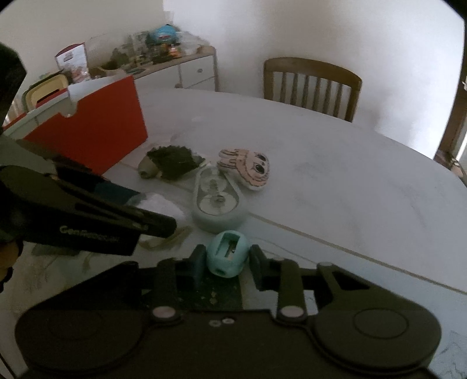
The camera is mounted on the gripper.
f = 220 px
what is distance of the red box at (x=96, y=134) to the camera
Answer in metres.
0.235m

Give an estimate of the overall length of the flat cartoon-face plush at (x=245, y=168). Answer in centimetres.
5.5cm

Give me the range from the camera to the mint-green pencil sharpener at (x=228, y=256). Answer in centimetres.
13.9cm

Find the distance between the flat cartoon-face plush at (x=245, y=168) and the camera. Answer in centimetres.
21.5cm

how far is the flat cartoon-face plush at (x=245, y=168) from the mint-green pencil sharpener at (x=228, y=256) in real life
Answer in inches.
4.1in

